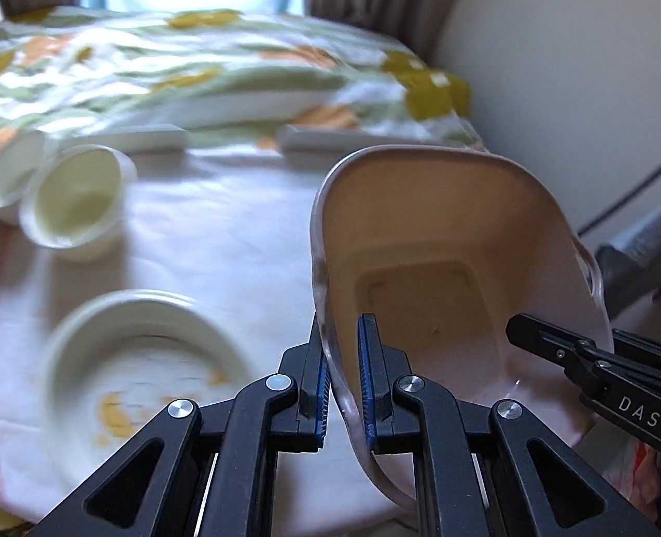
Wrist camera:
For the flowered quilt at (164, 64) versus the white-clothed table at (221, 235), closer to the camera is the white-clothed table.
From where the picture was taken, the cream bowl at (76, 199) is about 24.5 centimetres away.
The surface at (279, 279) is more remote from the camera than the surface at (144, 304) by 8.9 centimetres.
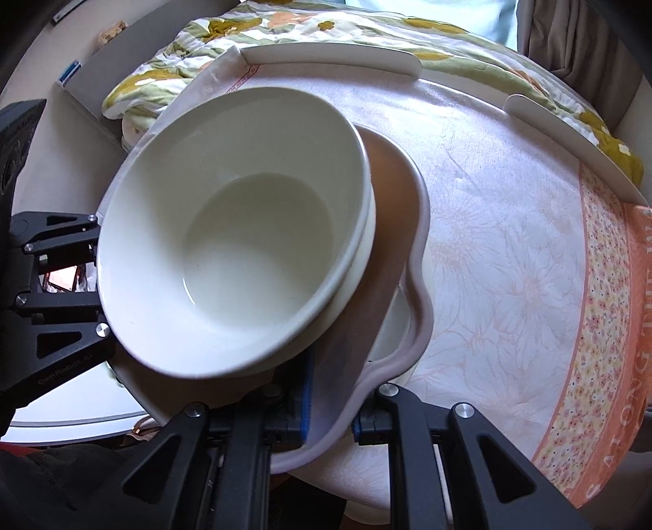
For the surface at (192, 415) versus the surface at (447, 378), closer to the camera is the surface at (192, 415).
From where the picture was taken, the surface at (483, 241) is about 15.8 centimetres away.
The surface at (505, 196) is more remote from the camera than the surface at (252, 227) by 4.4 centimetres.
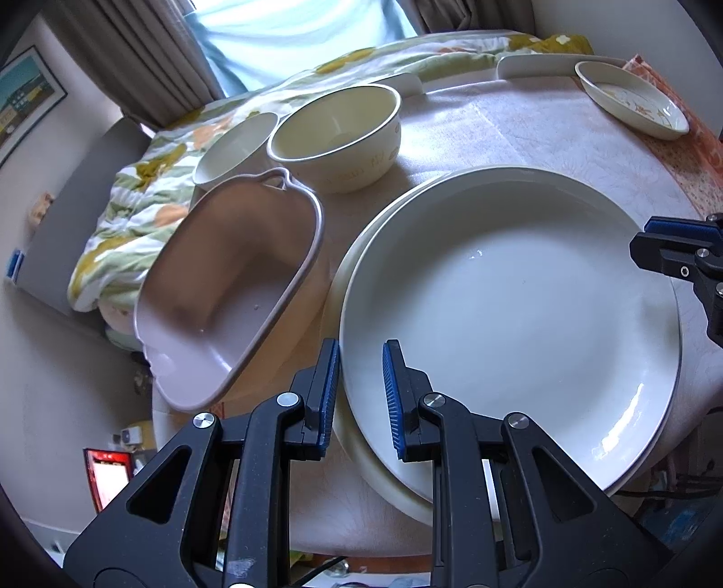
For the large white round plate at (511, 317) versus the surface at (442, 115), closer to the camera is the large white round plate at (511, 317).
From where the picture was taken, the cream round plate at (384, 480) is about 8.1 centimetres away.
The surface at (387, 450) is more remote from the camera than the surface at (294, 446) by 2.5 centimetres.
